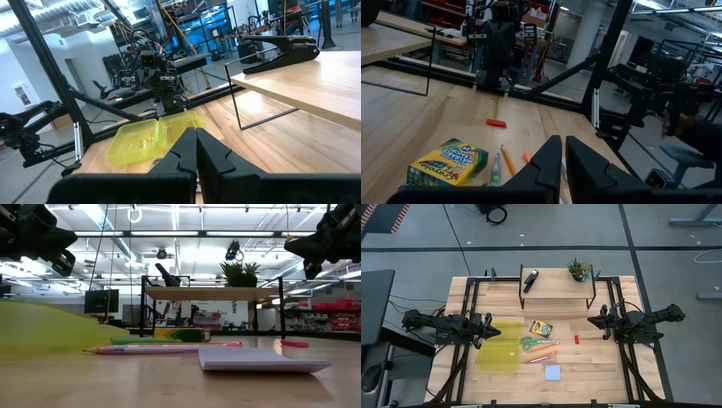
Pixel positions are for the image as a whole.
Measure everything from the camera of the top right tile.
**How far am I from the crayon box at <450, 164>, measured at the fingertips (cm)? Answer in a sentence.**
Measured at the fingertips, my distance to the crayon box at <450, 164> is 27.4 cm.

